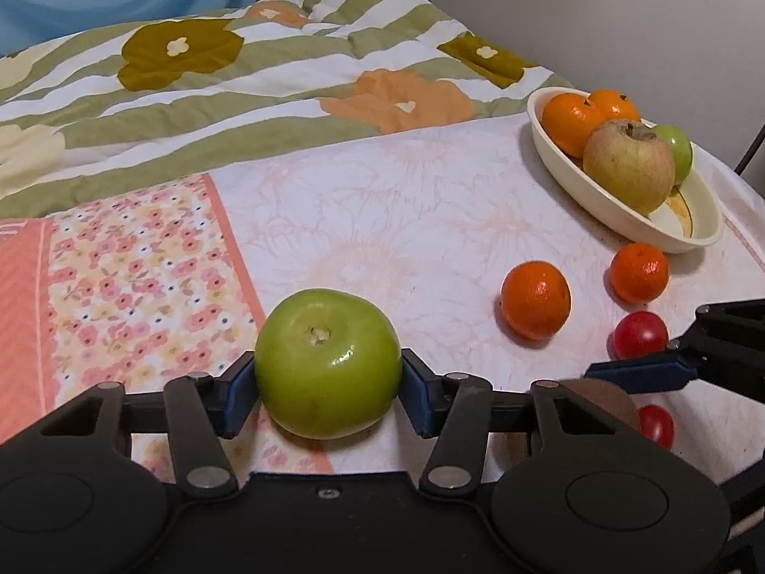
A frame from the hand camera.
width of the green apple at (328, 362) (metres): 0.05
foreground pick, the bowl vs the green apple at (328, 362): green apple
